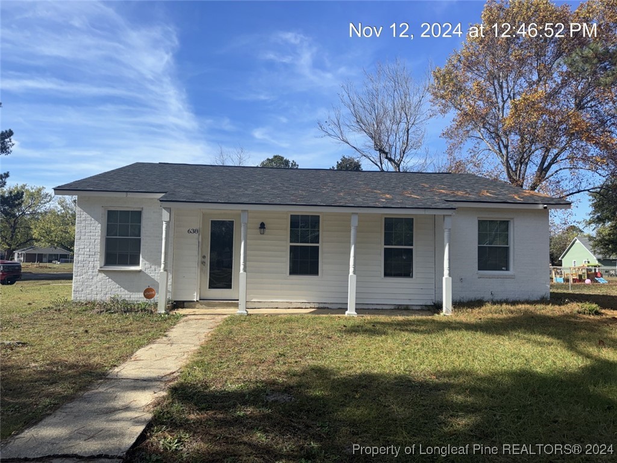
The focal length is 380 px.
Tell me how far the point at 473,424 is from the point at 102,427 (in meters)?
3.20

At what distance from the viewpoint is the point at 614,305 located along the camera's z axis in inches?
400

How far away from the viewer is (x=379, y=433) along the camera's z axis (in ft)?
10.4

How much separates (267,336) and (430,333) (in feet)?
9.53

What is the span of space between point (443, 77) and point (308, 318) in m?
19.0

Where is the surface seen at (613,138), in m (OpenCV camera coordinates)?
(13.67, -4.18, 16.86)

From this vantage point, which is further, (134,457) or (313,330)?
(313,330)

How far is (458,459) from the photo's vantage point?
286 centimetres

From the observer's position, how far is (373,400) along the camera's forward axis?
3.77 metres

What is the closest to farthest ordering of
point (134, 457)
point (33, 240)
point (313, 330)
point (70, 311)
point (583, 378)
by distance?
point (134, 457) → point (583, 378) → point (313, 330) → point (70, 311) → point (33, 240)

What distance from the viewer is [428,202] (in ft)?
30.1

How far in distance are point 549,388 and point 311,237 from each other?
21.5ft

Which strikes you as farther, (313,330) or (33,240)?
(33,240)

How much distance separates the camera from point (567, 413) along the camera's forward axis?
350 centimetres

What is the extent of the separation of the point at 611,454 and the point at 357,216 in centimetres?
643

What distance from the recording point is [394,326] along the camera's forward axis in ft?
24.3

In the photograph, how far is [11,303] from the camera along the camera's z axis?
10.5 m

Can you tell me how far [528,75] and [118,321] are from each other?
22.0 m

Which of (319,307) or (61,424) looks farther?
(319,307)

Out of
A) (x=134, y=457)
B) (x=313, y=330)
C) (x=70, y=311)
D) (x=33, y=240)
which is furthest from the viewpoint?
(x=33, y=240)

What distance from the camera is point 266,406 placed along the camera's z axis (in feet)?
11.9

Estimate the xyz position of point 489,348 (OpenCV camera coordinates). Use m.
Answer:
(2.74, 1.76, 5.68)

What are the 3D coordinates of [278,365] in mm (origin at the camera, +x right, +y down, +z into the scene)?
(-383, 1720, 4820)
